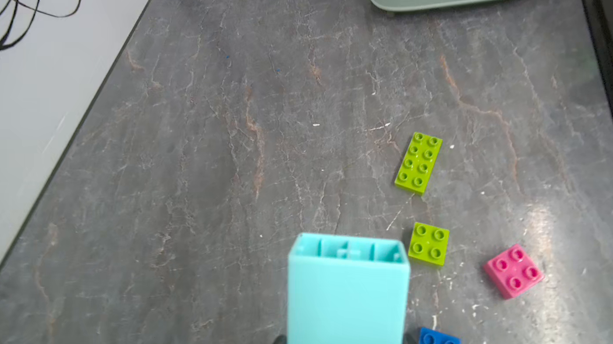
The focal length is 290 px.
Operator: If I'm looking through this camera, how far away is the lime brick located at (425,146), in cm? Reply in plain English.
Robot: 32.0 centimeters from the camera.
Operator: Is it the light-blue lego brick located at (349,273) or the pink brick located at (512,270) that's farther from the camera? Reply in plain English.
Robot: The pink brick, I'd say.
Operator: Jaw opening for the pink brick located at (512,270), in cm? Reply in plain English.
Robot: About 3.5 centimeters across.
